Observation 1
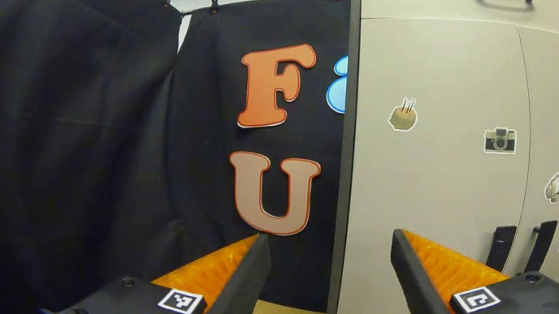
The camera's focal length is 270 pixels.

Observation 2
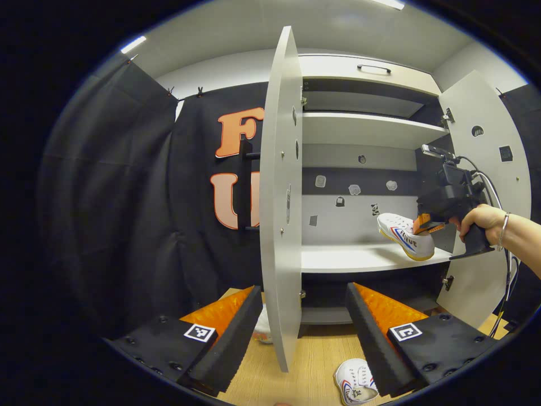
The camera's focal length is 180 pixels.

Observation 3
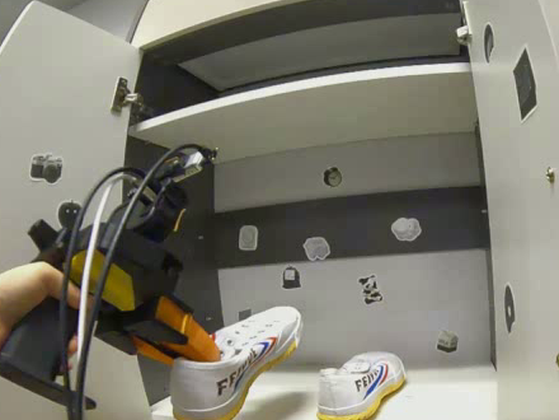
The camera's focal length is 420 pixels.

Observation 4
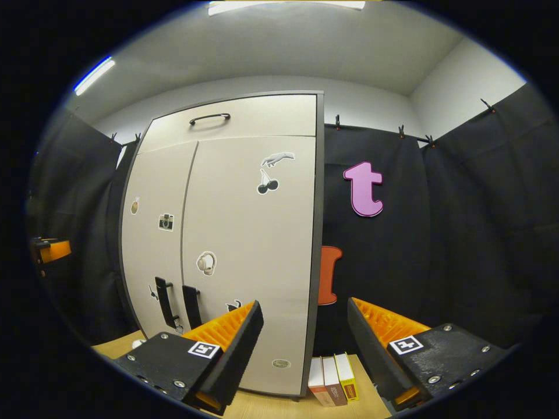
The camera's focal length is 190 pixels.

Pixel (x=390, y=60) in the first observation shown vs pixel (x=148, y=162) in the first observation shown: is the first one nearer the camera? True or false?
true
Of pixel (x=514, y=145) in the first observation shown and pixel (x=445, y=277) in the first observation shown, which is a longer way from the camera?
pixel (x=514, y=145) in the first observation shown
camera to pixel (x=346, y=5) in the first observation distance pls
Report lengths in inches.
33.8
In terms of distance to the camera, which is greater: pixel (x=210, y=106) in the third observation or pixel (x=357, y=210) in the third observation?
pixel (x=357, y=210) in the third observation
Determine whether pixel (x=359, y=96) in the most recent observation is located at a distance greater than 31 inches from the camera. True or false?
true
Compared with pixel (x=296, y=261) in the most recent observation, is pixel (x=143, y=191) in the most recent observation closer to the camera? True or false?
false
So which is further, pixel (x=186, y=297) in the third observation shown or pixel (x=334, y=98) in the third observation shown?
pixel (x=186, y=297) in the third observation shown
